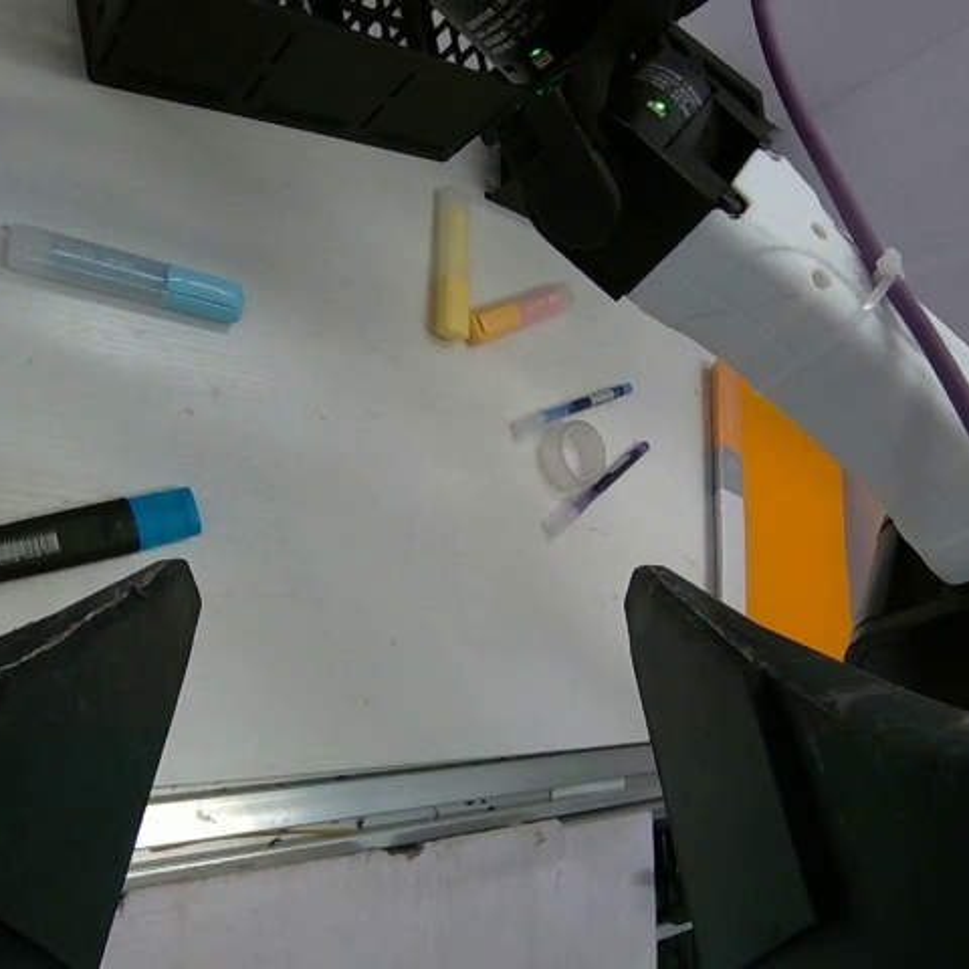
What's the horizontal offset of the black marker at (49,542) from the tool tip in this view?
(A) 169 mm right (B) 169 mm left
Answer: (B) 169 mm left
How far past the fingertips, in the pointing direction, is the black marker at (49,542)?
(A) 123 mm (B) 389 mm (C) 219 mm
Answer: (A) 123 mm
